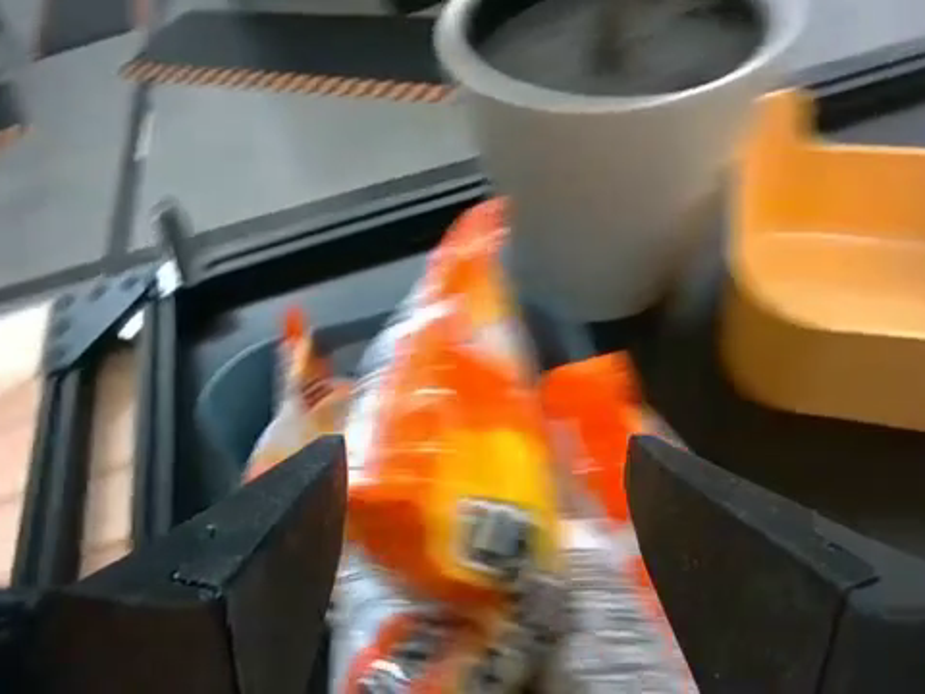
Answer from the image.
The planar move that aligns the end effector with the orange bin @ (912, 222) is 233 mm right and 11 mm up.
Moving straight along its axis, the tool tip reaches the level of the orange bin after 221 mm.
